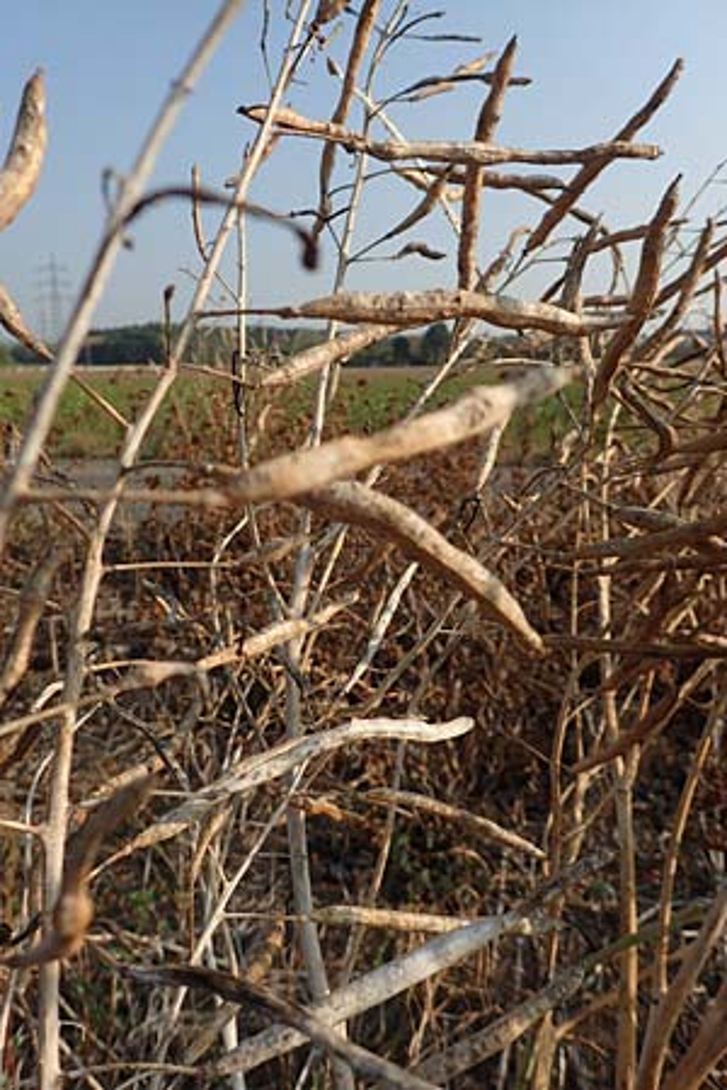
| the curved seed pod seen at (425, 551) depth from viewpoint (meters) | 0.359 |
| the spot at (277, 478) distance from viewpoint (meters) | 0.310 |
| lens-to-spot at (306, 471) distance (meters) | 0.311 |
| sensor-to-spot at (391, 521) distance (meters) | 0.353 |
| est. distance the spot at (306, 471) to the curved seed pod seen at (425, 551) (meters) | 0.054 |
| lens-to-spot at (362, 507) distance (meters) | 0.348 |
